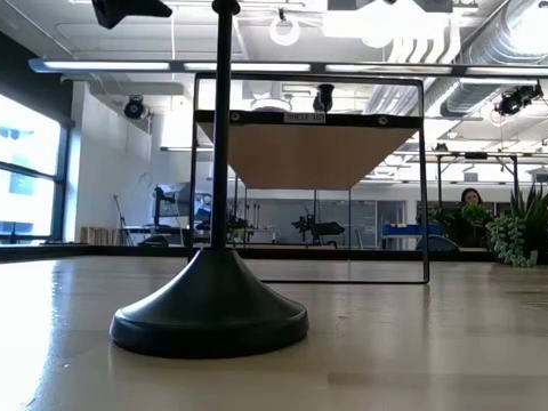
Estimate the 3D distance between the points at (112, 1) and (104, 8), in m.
0.024
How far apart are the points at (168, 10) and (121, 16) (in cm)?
8.9
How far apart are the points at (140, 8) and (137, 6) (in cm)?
0.4
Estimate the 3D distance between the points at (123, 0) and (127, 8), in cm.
0.9
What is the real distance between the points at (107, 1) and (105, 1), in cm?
0.3
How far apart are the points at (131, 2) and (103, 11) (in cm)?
4.4
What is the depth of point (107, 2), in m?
0.439
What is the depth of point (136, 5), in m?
0.438
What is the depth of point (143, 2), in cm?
44.1
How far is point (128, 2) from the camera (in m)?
0.438
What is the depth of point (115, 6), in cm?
44.2
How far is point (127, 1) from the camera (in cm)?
43.9
